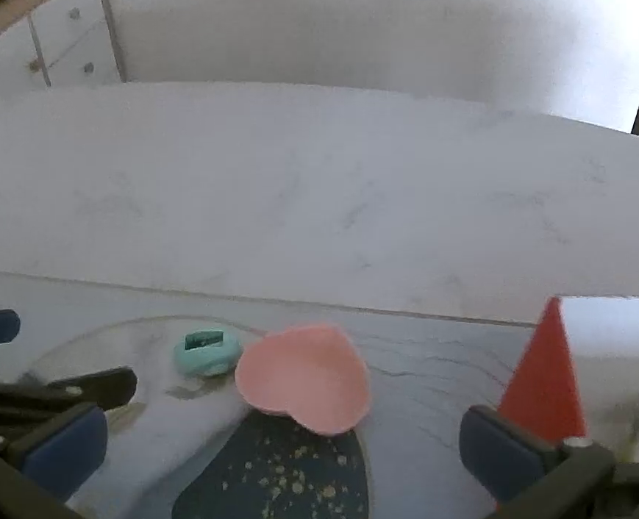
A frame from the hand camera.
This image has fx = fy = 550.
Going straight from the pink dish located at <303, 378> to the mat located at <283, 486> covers 5.7 cm.
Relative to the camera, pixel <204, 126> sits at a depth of 46.0 cm.
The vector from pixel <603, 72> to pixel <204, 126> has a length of 96.9 cm.
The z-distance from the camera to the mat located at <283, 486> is 24.8 cm.
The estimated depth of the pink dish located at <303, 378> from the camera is 27.7 cm.
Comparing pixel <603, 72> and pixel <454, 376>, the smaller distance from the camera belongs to pixel <454, 376>.
